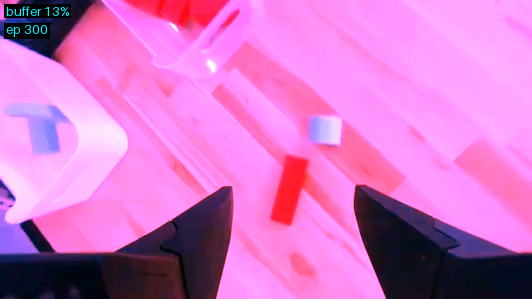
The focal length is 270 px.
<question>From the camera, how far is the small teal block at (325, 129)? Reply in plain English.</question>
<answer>I'd say 29.1 centimeters.</answer>
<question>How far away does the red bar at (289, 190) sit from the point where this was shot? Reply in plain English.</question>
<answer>The red bar at (289, 190) sits about 30.1 centimeters away.</answer>
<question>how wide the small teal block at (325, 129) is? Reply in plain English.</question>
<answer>Probably around 3.8 centimeters.</answer>
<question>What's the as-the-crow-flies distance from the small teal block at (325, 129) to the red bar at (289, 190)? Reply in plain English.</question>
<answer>Roughly 7.7 centimeters in a straight line.</answer>
